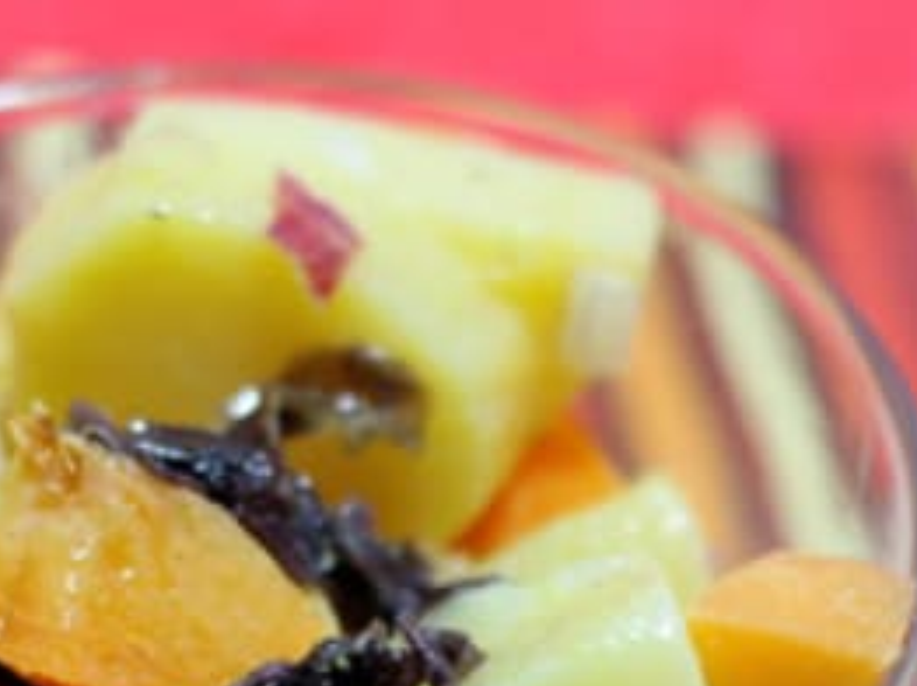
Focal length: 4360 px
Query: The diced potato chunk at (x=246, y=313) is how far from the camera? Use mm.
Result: 261mm
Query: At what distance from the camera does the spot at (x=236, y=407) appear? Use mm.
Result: 261mm
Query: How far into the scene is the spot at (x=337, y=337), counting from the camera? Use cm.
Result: 26.1cm
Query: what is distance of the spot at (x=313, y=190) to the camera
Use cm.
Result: 26.3cm
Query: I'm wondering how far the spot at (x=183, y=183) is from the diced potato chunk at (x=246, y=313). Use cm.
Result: 0.8cm
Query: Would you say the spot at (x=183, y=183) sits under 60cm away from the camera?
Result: yes
